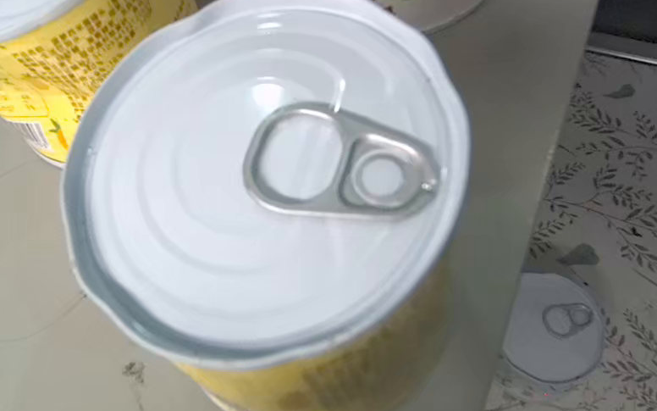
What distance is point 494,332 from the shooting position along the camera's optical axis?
147 mm

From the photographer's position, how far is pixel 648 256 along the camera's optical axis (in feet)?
1.69

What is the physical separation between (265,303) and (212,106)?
4.2 centimetres

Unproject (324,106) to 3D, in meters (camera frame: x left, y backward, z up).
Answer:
(0.002, -0.108, 0.018)

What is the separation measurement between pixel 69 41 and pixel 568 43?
14.5 centimetres

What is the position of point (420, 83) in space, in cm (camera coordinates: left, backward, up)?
(-1.6, -10.9, 2.2)

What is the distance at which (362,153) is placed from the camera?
4.09 inches

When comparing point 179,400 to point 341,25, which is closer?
point 341,25

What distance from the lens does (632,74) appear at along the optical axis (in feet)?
1.95

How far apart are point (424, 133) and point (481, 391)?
6.6cm

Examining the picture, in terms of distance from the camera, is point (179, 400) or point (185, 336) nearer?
point (185, 336)

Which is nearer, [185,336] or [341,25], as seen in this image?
[185,336]

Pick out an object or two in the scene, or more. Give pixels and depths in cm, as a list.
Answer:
- yellow can (267, 198): 10.0 cm

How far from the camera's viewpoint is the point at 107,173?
0.346 ft

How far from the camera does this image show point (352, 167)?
10.3 centimetres

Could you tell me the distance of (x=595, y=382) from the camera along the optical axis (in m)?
0.48

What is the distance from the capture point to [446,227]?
9.3 cm
